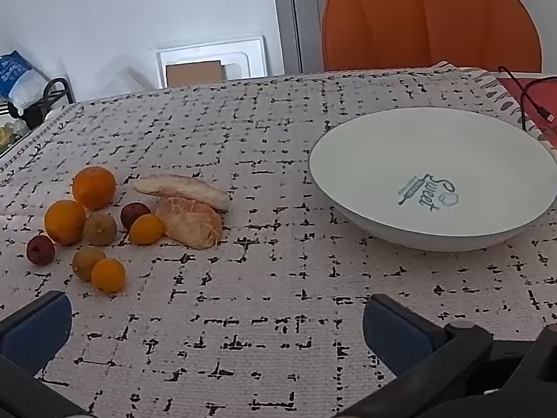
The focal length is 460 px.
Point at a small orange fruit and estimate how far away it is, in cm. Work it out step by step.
Location: (64, 217)
Edges: (60, 243), (69, 200)
Size in the image = √((69 − 60)² + (243 − 200)²) = 44 px
True size ≈ 3.7 cm
Distance = focal length × true size / size in the image = 460 × 3.7 / 44 = 38.7 cm
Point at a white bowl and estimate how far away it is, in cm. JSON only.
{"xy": [424, 179], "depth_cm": 36.4}
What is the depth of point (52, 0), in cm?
188.0
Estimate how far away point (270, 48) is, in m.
1.837
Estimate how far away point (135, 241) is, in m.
0.361
